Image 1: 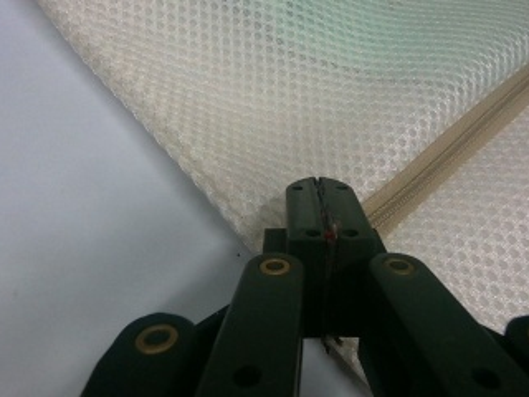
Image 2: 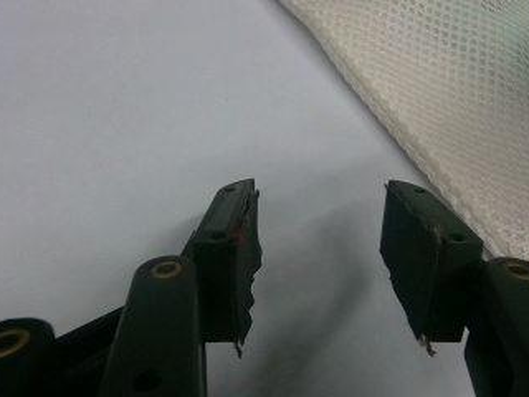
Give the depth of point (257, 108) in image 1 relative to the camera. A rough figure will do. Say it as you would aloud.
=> One hundred twenty millimetres
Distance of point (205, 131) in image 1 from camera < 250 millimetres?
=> Yes
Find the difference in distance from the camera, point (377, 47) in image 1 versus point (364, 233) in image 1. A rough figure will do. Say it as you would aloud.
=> Seventy-two millimetres
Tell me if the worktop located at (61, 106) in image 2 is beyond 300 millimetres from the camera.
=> No
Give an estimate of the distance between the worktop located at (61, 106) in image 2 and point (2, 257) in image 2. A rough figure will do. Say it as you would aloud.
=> Sixty-three millimetres
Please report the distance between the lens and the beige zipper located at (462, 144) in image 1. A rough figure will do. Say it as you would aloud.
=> One hundred twenty-two millimetres
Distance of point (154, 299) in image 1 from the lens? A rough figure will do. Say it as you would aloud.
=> One hundred three millimetres
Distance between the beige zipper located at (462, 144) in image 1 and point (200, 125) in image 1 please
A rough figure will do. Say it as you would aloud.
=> Ninety millimetres
